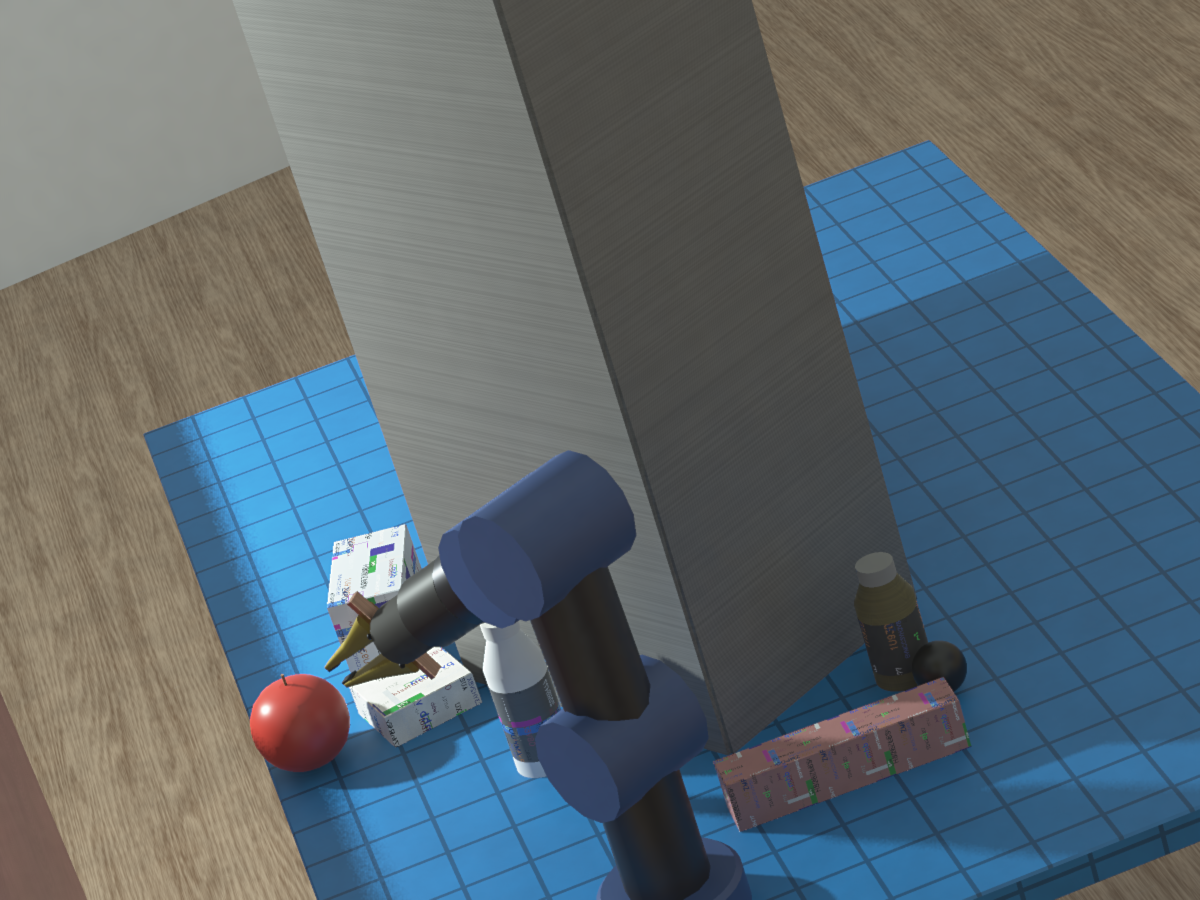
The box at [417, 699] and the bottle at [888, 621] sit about 41 cm from each other.
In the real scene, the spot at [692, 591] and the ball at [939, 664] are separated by 20 cm, point to point.
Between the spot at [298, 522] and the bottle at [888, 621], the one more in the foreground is the bottle at [888, 621].
